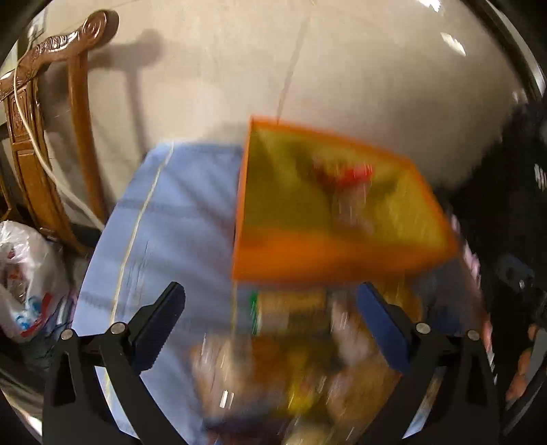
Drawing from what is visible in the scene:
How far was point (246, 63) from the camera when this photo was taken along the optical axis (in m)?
0.262

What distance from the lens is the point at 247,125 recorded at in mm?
361

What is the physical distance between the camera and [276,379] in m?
0.178

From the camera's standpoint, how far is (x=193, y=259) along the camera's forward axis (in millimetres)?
269

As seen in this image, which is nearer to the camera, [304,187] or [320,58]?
[320,58]

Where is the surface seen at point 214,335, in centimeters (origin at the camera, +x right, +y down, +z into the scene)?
(-6.8, 13.0, 22.0)

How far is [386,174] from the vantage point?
370mm

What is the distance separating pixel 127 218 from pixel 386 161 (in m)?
0.462

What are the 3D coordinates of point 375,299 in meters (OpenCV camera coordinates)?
(0.051, 0.036, 0.090)

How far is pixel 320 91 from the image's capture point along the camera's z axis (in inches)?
11.75

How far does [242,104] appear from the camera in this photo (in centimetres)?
32.4

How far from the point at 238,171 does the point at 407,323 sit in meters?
0.359

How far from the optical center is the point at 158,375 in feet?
0.565

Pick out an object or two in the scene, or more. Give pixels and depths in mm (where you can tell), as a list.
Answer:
- carved wooden chair [37, 102]
- red snack bag [354, 173]: 350 mm
- blue tablecloth [170, 223]: 292 mm
- clear pink-edged packet [348, 215]
- white plastic bag [27, 274]
- orange box [325, 255]

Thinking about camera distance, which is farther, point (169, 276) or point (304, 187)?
point (304, 187)

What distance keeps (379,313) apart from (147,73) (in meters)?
0.447

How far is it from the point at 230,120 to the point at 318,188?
206 millimetres

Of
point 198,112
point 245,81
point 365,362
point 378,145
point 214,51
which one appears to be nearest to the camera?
point 365,362
